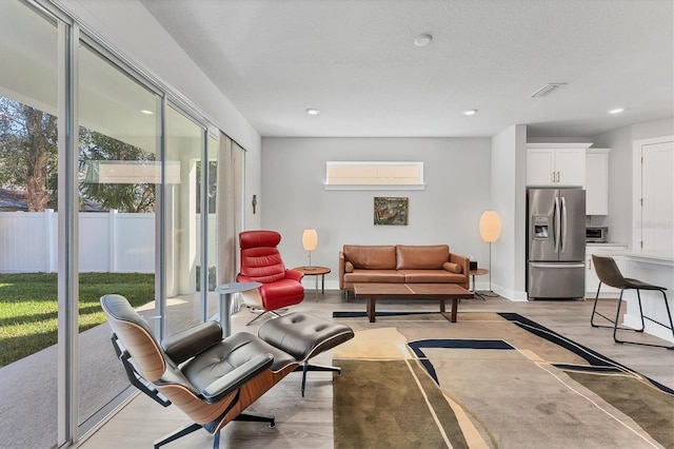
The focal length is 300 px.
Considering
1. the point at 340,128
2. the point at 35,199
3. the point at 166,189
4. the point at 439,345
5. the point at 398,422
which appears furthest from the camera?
the point at 340,128

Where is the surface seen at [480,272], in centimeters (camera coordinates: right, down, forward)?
(224, 75, 471)

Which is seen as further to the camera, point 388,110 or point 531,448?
point 388,110

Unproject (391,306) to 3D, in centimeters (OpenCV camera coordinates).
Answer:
(81, 122, 452)

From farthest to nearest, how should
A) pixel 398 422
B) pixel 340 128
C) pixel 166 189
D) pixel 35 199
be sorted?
pixel 340 128
pixel 166 189
pixel 398 422
pixel 35 199

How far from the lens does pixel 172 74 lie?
2.49m

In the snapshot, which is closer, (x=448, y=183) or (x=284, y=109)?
(x=284, y=109)

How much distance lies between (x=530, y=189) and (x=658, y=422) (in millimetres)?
3706

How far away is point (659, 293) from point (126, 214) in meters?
5.31

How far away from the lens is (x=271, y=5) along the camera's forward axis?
209cm

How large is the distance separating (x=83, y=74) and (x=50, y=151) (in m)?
0.68

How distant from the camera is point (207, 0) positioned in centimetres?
204

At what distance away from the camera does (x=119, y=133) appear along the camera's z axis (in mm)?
2420

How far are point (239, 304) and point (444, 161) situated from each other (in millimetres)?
4222

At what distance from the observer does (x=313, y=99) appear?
147 inches

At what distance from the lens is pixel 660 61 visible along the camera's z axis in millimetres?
2844

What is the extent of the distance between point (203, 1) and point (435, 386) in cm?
318

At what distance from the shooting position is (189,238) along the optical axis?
362cm

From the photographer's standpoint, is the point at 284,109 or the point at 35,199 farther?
the point at 284,109

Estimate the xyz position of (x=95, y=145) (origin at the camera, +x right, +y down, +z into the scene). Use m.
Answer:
(-1.63, -0.53, 2.04)

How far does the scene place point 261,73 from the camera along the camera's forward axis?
121 inches

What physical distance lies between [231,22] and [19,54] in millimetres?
1271

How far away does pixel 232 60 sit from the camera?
9.25 ft
